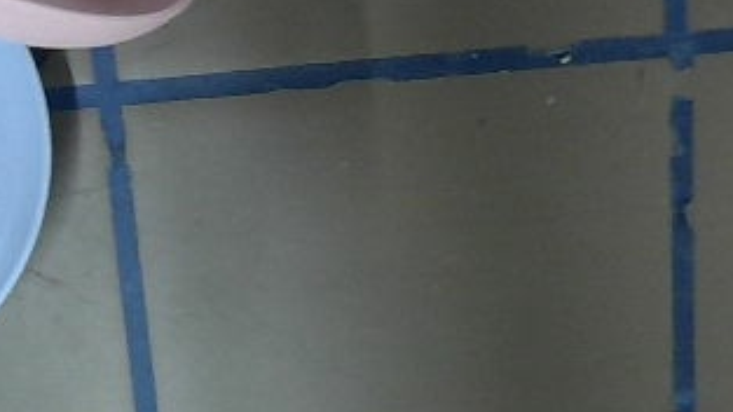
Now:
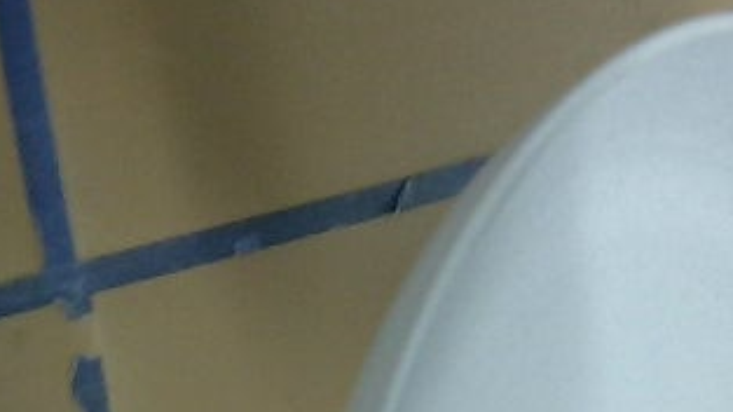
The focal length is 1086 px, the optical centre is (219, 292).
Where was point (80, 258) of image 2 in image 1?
[690, 30]
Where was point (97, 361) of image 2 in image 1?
[690, 102]
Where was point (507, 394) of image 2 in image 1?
out of view
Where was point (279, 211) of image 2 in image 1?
out of view
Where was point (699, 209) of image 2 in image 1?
out of view
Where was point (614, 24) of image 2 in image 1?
out of view
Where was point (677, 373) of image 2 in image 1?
out of view
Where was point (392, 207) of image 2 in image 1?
out of view
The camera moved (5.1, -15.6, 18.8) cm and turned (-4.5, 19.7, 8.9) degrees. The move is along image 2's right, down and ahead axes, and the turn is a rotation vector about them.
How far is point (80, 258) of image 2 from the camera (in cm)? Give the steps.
Match in image 1: (690, 30)
Lens distortion: small
With the camera's turn undone = (690, 30) rotated by (4.5, -19.7, -8.9) degrees = (248, -77)
Parallax in y = -77 - 258 = -335 px
Pixels from centre = -77 - 292 = -369 px
Depth = (focal length * move down - pixels from centre * move ahead) / parallax = (1086 * (-15.6) - (-369) * 18.8) / (-335) = (-16941.6 - (-6937.2)) / (-335) = -10004.4 / (-335) = 29.9 cm
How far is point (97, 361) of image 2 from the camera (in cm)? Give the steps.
Match in image 1: (690, 102)
Lens distortion: small
With the camera's turn undone = (690, 102) rotated by (4.5, -19.7, -8.9) degrees = (257, -8)
Parallax in y = -8 - 361 = -369 px
Pixels from centre = -8 - 292 = -300 px
Depth = (focal length * move down - pixels from centre * move ahead) / parallax = (1086 * (-15.6) - (-300) * 18.8) / (-369) = (-16941.6 - (-5640)) / (-369) = -11301.6 / (-369) = 30.6 cm
